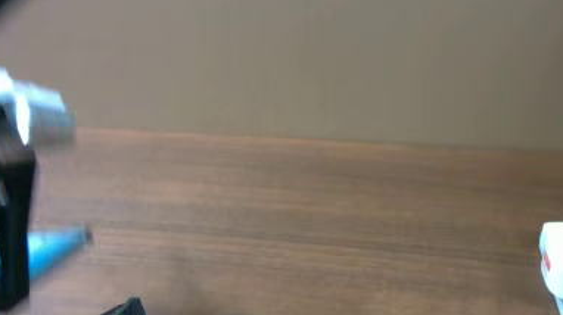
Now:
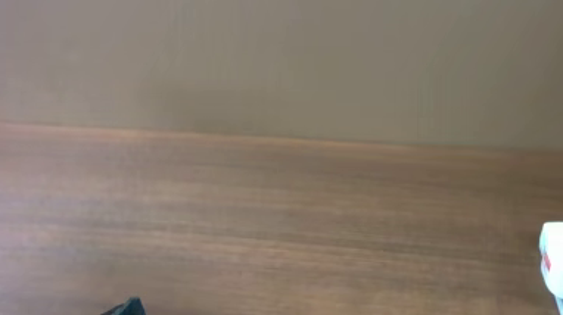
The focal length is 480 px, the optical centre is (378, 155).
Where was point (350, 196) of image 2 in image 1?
[350, 196]
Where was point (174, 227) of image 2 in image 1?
[175, 227]
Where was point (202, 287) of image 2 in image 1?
[203, 287]
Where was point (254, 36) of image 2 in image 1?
[254, 36]
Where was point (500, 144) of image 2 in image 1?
[500, 145]
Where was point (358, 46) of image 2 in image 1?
[358, 46]
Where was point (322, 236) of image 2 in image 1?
[322, 236]
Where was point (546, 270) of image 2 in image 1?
[545, 270]
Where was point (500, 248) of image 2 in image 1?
[500, 248]
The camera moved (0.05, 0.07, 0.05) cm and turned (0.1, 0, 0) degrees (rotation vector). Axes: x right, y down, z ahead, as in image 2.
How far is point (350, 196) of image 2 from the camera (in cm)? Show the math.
Match in image 1: (350, 196)
Lens distortion: small
With the camera's turn undone = (350, 196) rotated by (-0.1, 0, 0) degrees = (350, 197)
Shift in y = 197 - 196 = 1 px, too small to triangulate
Depth by eye: about 51.4 cm
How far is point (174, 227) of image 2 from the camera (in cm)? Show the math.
Match in image 1: (175, 227)
Lens distortion: small
With the camera's turn undone = (175, 227) rotated by (-0.1, 0, 0) degrees = (175, 228)
Shift in x = 175 - 174 = 1 px, too small to triangulate
Depth by eye: about 45.5 cm
